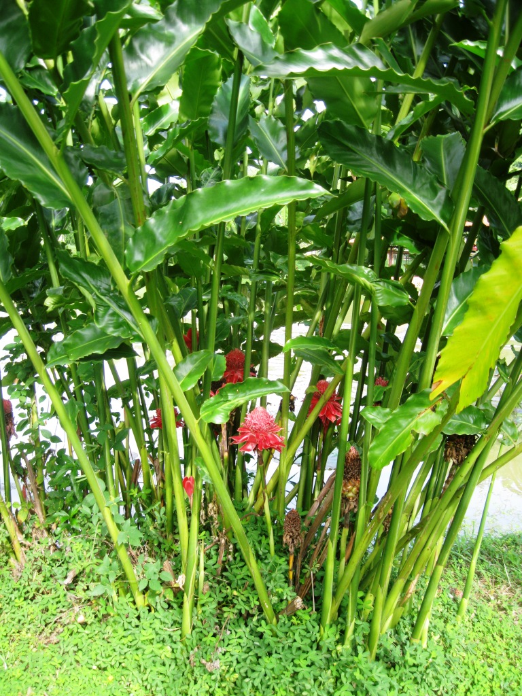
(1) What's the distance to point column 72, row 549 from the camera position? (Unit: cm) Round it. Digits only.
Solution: 240
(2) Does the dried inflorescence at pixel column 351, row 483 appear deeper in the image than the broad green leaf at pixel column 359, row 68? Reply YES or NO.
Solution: YES
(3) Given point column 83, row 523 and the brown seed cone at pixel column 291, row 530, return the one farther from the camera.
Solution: point column 83, row 523
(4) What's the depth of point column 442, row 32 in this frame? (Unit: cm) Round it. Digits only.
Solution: 173
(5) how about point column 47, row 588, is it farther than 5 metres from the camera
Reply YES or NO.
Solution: NO
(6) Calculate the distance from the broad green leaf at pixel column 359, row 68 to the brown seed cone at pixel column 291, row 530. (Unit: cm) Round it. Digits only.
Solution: 128
